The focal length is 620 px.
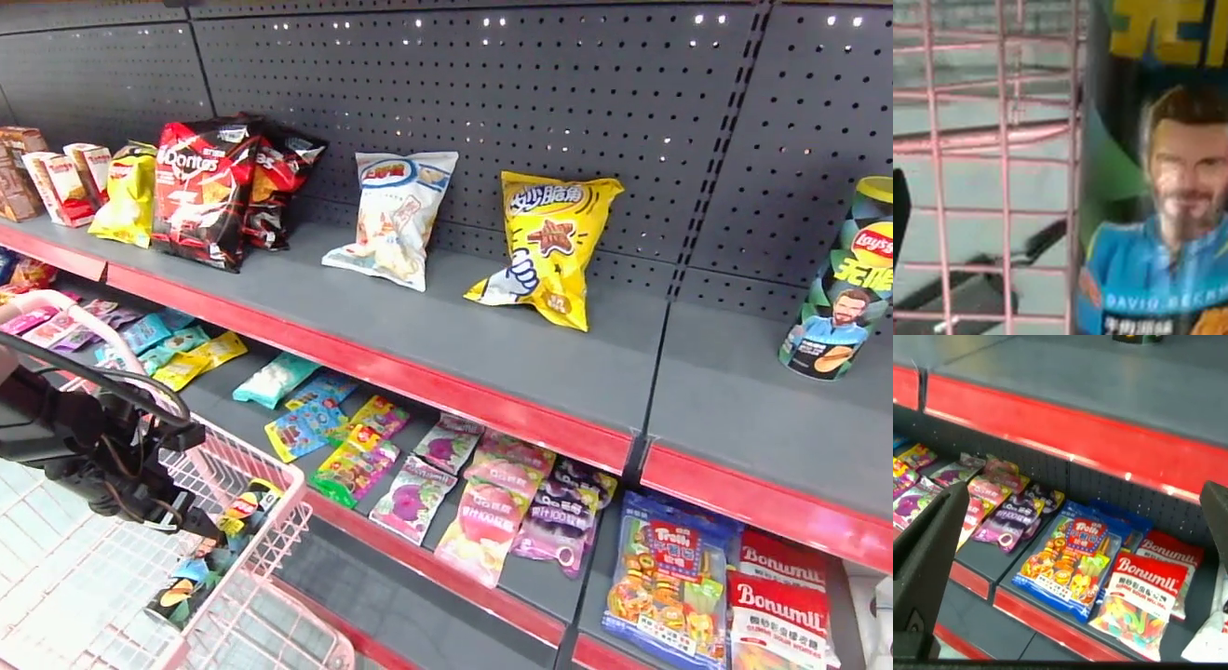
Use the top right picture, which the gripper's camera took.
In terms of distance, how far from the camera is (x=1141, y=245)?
167 millimetres

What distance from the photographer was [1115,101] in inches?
6.36

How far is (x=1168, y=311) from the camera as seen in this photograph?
171mm

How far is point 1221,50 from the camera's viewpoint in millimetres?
146

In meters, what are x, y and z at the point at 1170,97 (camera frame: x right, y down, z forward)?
(0.028, -0.017, 0.152)

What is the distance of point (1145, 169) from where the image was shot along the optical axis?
0.526 feet

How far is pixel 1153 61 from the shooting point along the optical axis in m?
0.152

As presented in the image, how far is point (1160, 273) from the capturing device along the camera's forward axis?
16.8 cm

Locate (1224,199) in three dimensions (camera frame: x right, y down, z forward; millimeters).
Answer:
(44, 8, 159)

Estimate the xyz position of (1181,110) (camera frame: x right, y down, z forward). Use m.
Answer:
(0.030, -0.014, 0.153)

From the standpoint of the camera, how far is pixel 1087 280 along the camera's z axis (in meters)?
0.184

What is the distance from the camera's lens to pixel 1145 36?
151 mm
